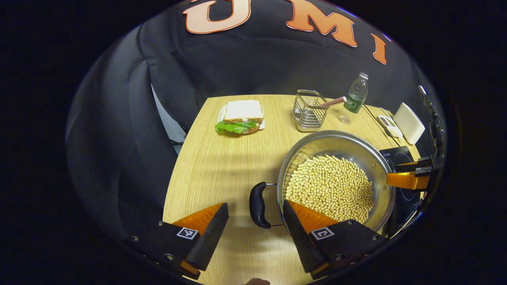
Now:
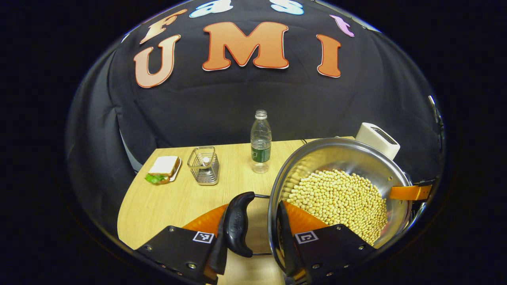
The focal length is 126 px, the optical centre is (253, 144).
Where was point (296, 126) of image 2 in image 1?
hidden
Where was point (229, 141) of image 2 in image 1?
hidden
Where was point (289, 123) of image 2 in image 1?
hidden
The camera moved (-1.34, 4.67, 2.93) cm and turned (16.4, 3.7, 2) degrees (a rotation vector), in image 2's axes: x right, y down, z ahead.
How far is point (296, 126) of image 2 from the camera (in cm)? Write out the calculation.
Same point in image 1: hidden, so can't triangulate
Estimated depth: about 59.1 cm
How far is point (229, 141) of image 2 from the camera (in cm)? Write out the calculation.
Same point in image 1: hidden, so can't triangulate
Estimated depth: about 61.7 cm
